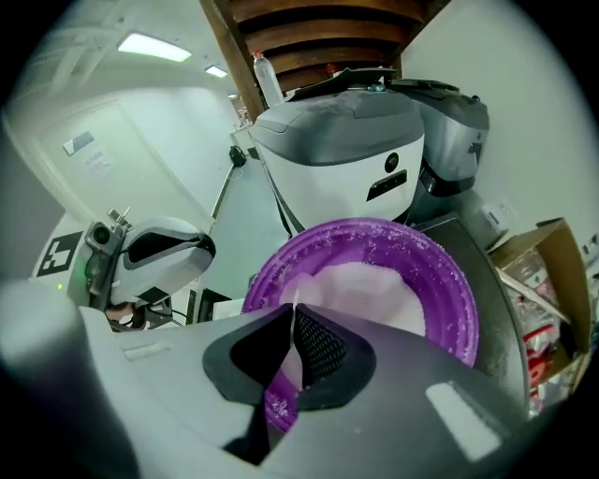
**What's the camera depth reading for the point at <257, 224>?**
7 ft.

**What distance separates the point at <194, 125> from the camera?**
7 ft.

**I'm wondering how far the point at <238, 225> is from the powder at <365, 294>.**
8 ft.

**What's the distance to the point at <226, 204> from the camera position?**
9 ft.

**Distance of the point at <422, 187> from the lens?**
2 ft.

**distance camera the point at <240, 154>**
11 ft.

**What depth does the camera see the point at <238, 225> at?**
7 ft.

